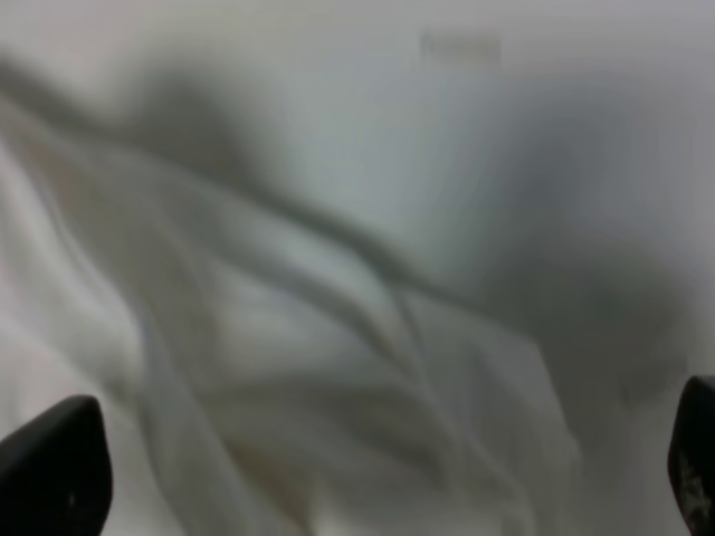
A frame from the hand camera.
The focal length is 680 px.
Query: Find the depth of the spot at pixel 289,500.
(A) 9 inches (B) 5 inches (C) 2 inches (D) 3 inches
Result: (A)
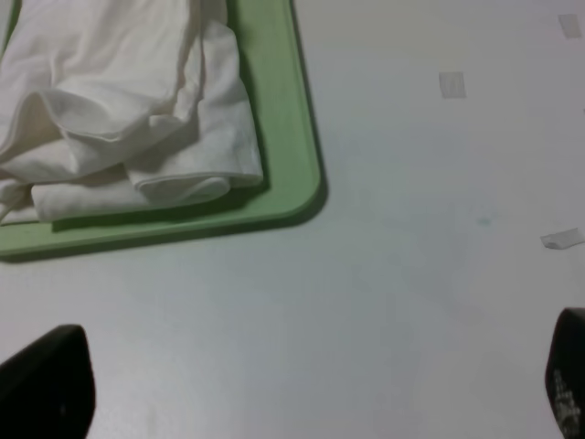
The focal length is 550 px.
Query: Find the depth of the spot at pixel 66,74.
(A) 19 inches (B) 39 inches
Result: (A)
